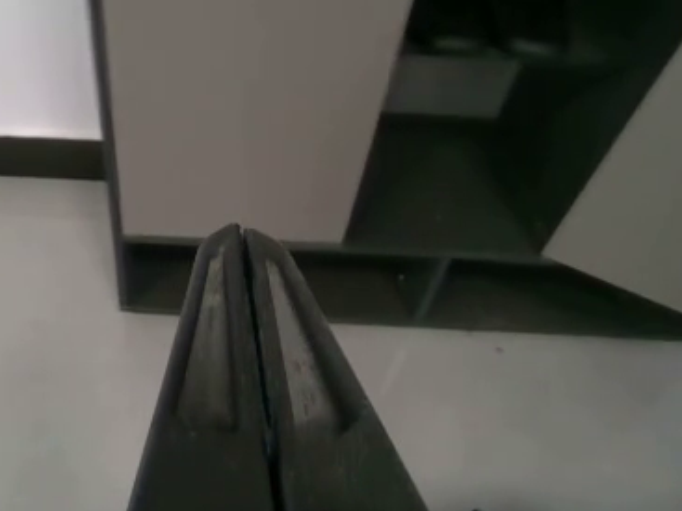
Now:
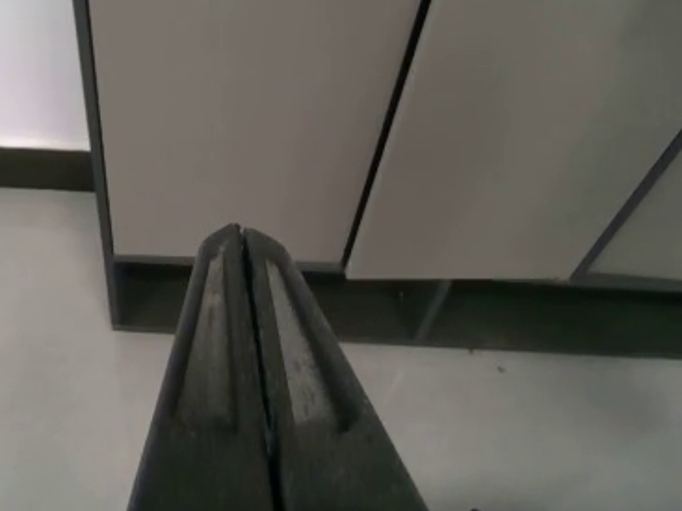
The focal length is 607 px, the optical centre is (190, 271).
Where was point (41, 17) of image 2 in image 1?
[53, 10]
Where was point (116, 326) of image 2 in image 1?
[124, 306]
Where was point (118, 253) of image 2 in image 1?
[127, 234]
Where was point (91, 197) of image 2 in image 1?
[102, 186]
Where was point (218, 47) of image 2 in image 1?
[225, 33]
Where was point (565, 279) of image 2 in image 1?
[560, 261]
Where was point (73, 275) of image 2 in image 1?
[82, 261]
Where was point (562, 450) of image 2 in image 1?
[557, 428]
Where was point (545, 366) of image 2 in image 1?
[541, 348]
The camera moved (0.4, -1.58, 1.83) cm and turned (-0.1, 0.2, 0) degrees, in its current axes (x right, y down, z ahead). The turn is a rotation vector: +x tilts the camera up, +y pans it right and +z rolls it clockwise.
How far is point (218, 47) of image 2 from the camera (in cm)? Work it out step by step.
Match in image 1: (225, 33)
Lens distortion: small
Without the rotation = (225, 33) rotated by (0.1, -0.2, 0) degrees = (223, 32)
Disparity in y = 32 − 47 = -15 px
Pixels from centre = 32 − 271 = -239 px
Depth = (focal length × move down − pixels from centre × move ahead) ÷ disparity = (607 × (-1.58) − (-239) × 1.83) ÷ (-15) = (-959.06 − (-437.37)) ÷ (-15) = -521.69 ÷ (-15) = 34.8 cm
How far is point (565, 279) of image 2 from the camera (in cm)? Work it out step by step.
Match in image 1: (560, 261)
Lens distortion: small
Without the rotation = (560, 261) rotated by (0.1, -0.2, 0) degrees = (557, 260)
Disparity in y = 260 − 279 = -19 px
Pixels from centre = 260 − 271 = -11 px
Depth = (focal length × move down − pixels from centre × move ahead) ÷ disparity = (607 × (-1.58) − (-11) × 1.83) ÷ (-19) = (-959.06 − (-20.13)) ÷ (-19) = -938.93 ÷ (-19) = 49.4 cm
